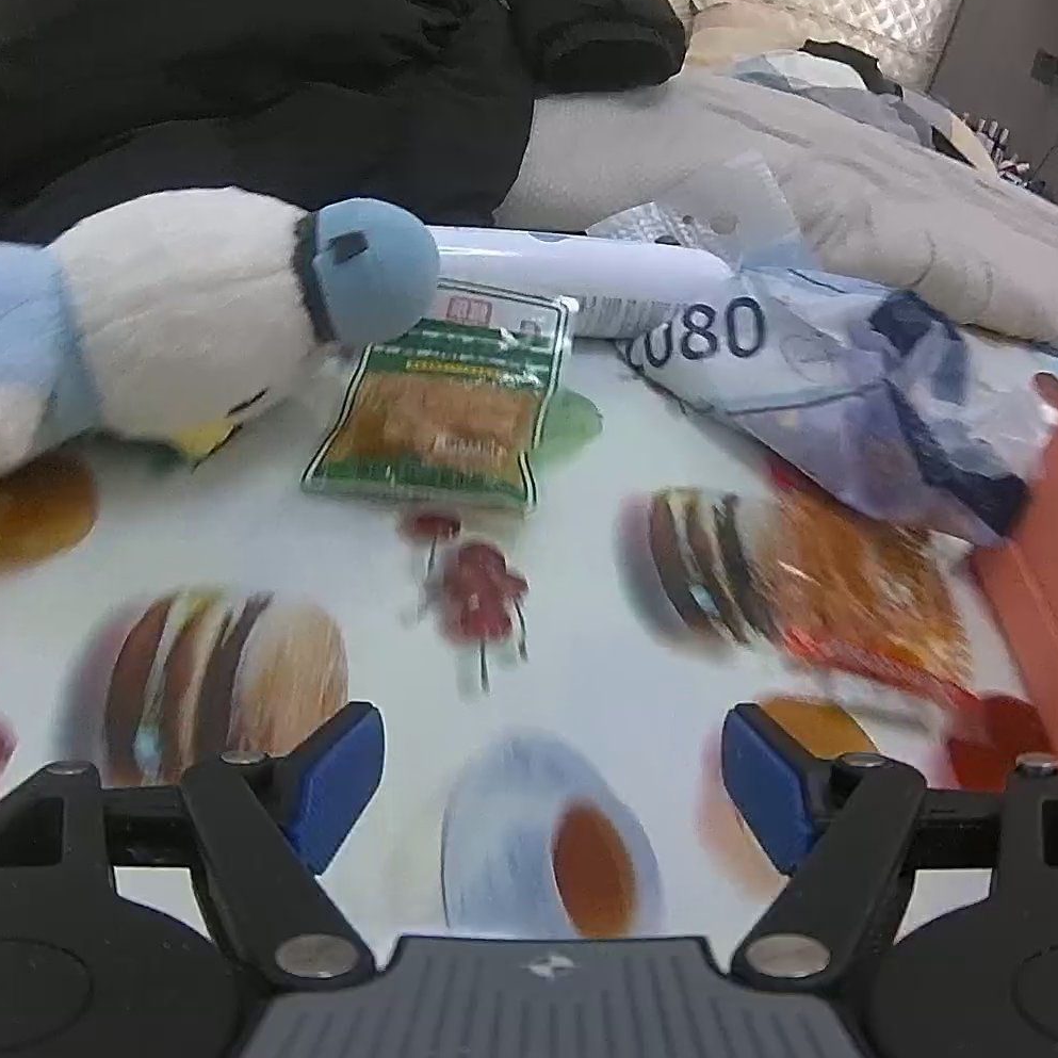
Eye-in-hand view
<question>From the camera's view, is it untrue that the green snack packet seen at (446,410) is not to the left of the white tube seen at (630,290)? Return JSON.</question>
<answer>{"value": "yes"}</answer>
<question>The green snack packet seen at (446,410) is not as close as the plush penguin seen at (174,314) to which side edge of the photo, left or right? Return JSON.</question>
<answer>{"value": "left"}</answer>
<question>Between the plush penguin seen at (174,314) and the image centre, which has the smaller pixel x-coordinate, the centre or the object? Return JSON.</question>
<answer>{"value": "the object"}</answer>
<question>Were the two exactly the same model, which would appear bigger in this gripper's view, the plush penguin seen at (174,314) or the white tube seen at (630,290)? Return JSON.</question>
<answer>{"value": "the plush penguin"}</answer>
<question>If a zoomed-in crop is centered on the white tube seen at (630,290) and I want it on the black coat seen at (150,35) instead, which way do I slide the crop, right or left? Return JSON.</question>
<answer>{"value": "left"}</answer>
